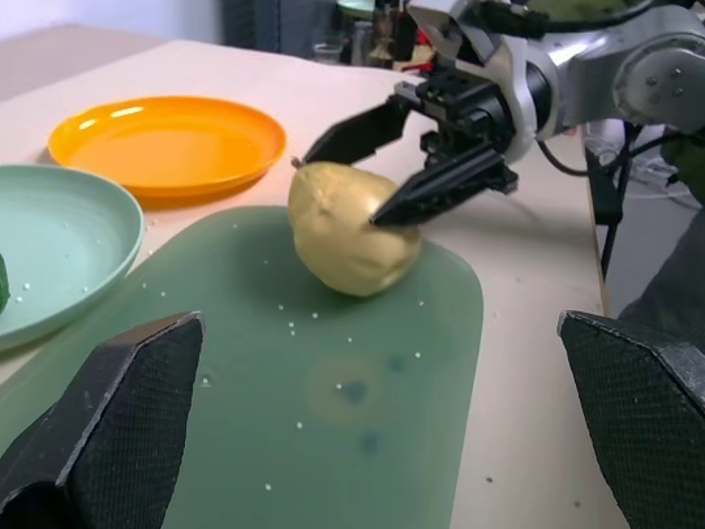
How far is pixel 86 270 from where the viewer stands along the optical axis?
0.301 metres

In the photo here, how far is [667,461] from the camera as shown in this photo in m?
0.070

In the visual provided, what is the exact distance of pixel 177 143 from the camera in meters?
0.465

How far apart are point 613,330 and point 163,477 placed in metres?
0.076

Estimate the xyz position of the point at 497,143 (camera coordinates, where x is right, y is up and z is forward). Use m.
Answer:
(0.083, 0.069, 0.301)

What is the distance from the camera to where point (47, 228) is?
330mm

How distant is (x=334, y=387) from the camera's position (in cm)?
24.5

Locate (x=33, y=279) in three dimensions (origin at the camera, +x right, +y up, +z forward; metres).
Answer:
(-0.185, -0.009, 0.290)

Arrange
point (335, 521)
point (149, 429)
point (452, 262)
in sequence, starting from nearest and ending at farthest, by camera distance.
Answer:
1. point (149, 429)
2. point (335, 521)
3. point (452, 262)

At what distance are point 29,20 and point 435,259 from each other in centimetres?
75.4

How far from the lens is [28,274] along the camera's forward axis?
293mm

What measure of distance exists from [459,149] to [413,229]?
0.207ft

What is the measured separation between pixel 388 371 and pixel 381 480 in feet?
0.200

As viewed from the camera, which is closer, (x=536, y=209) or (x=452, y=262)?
(x=452, y=262)

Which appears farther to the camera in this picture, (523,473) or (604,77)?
(604,77)

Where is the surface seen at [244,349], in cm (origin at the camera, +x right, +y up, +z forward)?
(-5.5, -4.4, 26.0)

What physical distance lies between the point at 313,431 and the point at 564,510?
0.108 metres

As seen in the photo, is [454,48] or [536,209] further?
[536,209]

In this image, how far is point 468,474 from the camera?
0.215 metres

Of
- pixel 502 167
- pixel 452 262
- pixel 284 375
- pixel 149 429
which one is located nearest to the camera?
pixel 149 429

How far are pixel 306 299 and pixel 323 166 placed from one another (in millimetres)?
76

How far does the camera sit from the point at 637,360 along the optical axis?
7.7cm

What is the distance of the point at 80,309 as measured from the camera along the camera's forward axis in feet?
0.850
